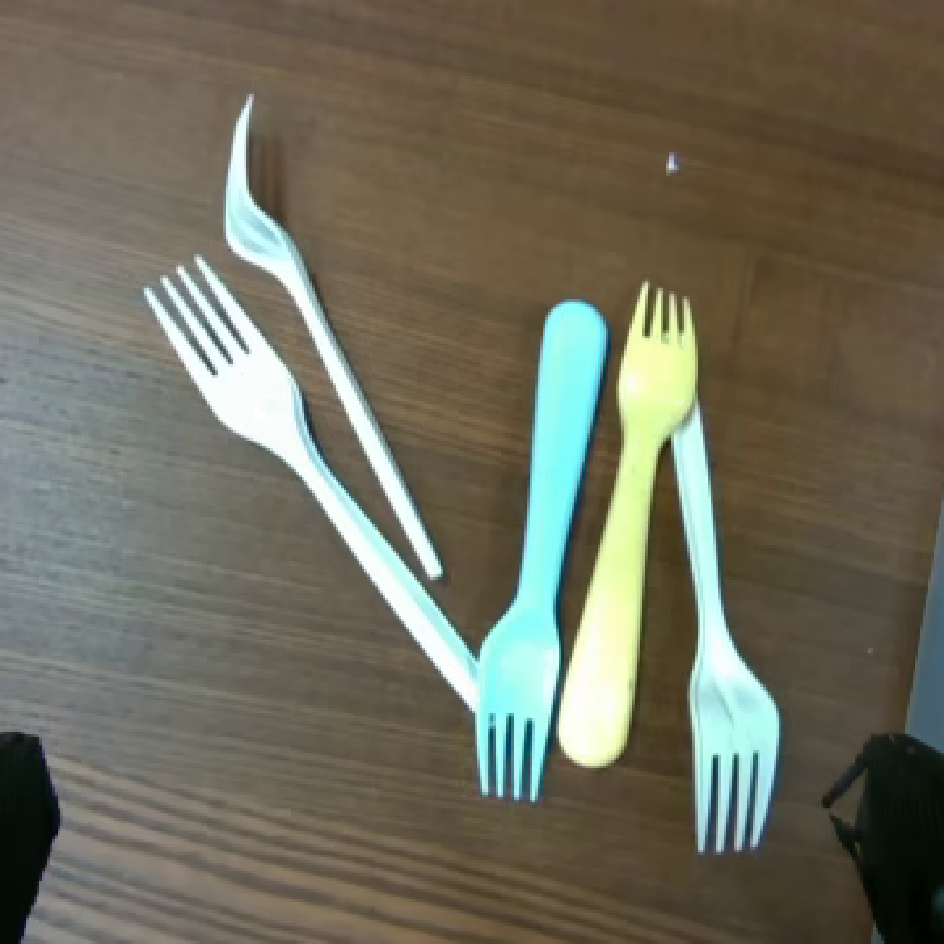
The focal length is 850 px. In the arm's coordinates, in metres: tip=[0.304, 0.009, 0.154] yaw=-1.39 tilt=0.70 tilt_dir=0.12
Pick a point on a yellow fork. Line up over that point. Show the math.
Yellow fork: pixel (659, 355)
Spot straight below the gripper: (424, 716)
Offset right in the picture ≈ 0.075 m
Offset up in the picture ≈ 0.116 m
Picture right, in the arm's axes = (cos(yaw), sin(yaw)) = (cos(-1.39), sin(-1.39)) = (0.180, -0.984)
Picture up, in the arm's axes = (-sin(yaw), cos(yaw)) = (0.984, 0.180)
Move = offset right × picture right + offset up × picture up = 0.075 × (0.180, -0.984) + 0.116 × (0.984, 0.180) = (0.128, -0.053) m
Target = tip + move = (0.304, 0.009) + (0.128, -0.053) = (0.432, -0.044) m
Distance to move = √(0.128² + (-0.053)²) = 0.139 m
Lined up before moving (within 0.02 m)? 0.139 ≥ 0.02, so no
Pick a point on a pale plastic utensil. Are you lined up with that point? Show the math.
Pale plastic utensil: pixel (520, 646)
Spot straight below the gripper: (424, 716)
Offset right in the picture ≈ 0.029 m
Offset up in the picture ≈ 0.021 m
Picture right, in the arm's axes = (cos(yaw), sin(yaw)) = (cos(-1.39), sin(-1.39)) = (0.180, -0.984)
Picture up, in the arm's axes = (-sin(yaw), cos(yaw)) = (0.984, 0.180)
Move = offset right × picture right + offset up × picture up = 0.029 × (0.180, -0.984) + 0.021 × (0.984, 0.180) = (0.026, -0.025) m
Target = tip + move = (0.304, 0.009) + (0.026, -0.025) = (0.330, -0.016) m
Distance to move = √(0.026² + (-0.025)²) = 0.036 m
Lined up (within 0.02 m)? 0.036 ≥ 0.02, so no
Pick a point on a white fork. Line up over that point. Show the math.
White fork: pixel (735, 717)
Spot straight below the gripper: (424, 716)
Offset right in the picture ≈ 0.096 m
Offset up in the picture ≈ 0.001 m
Picture right, in the arm's axes = (cos(yaw), sin(yaw)) = (cos(-1.39), sin(-1.39)) = (0.180, -0.984)
Picture up, in the arm's axes = (-sin(yaw), cos(yaw)) = (0.984, 0.180)
Move = offset right × picture right + offset up × picture up = 0.096 × (0.180, -0.984) + 0.001 × (0.984, 0.180) = (0.018, -0.094) m
Target = tip + move = (0.304, 0.009) + (0.018, -0.094) = (0.322, -0.085) m
Distance to move = √(0.018² + (-0.094)²) = 0.096 m
Lined up before moving (within 0.02 m)? 0.096 ≥ 0.02, so no
